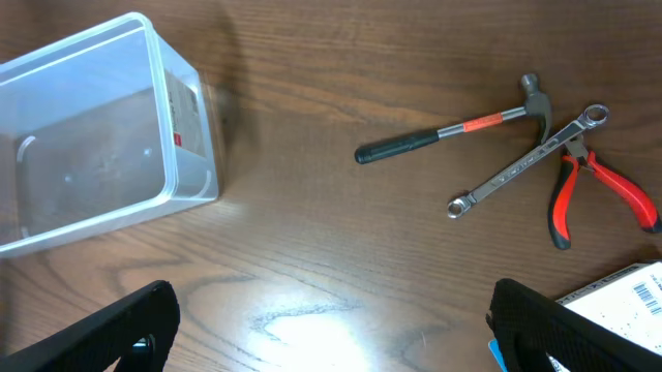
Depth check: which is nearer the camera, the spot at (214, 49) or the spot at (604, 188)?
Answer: spot at (604, 188)
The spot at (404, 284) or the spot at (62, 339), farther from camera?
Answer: spot at (404, 284)
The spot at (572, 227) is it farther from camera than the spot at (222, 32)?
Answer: nope
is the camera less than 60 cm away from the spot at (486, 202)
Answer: yep
